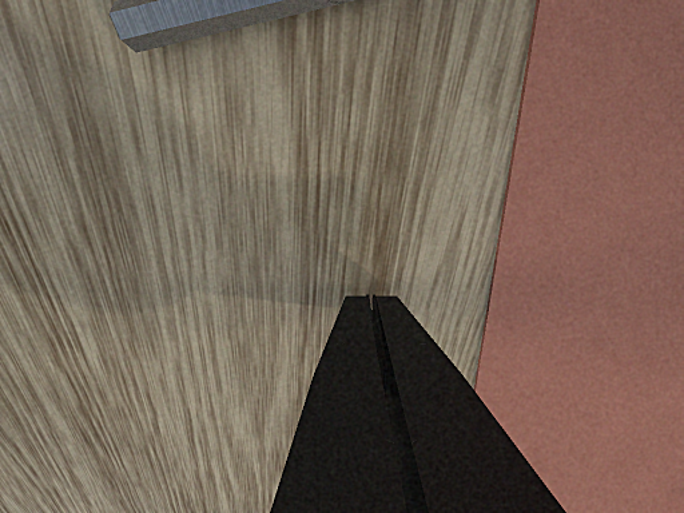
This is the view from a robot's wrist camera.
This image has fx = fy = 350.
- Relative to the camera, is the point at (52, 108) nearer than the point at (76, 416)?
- Yes.
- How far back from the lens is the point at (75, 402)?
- 13.5 cm.
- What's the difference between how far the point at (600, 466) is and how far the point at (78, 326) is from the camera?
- 4.6 cm.
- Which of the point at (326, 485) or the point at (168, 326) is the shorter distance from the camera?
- The point at (326, 485).
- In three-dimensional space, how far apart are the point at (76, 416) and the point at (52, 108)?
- 12.0 cm.
